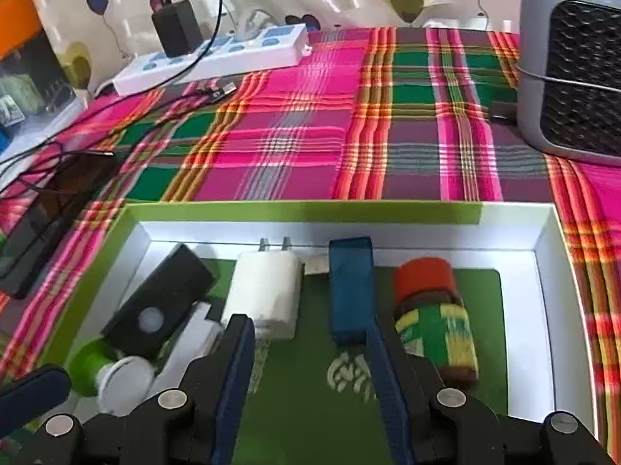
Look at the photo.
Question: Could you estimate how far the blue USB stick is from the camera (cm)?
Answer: 17.0

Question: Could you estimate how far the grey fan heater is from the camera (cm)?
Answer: 15.5

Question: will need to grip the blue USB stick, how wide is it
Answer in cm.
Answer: 2.0

